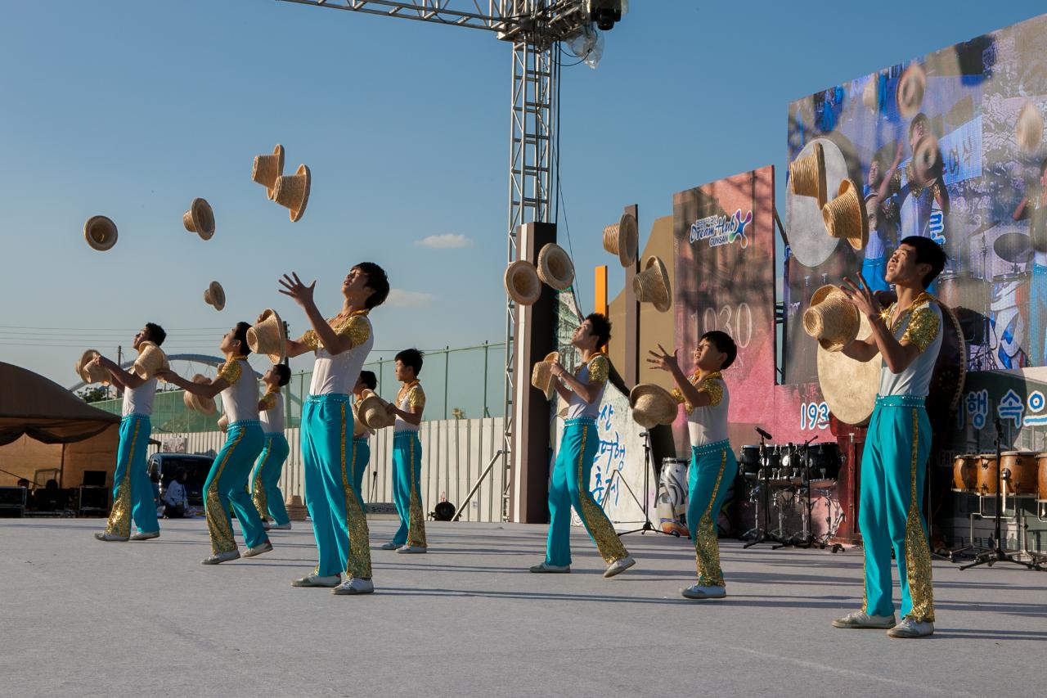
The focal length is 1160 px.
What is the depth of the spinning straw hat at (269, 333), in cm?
783.6
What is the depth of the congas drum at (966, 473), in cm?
1165.6
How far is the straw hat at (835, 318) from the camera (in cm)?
573.8
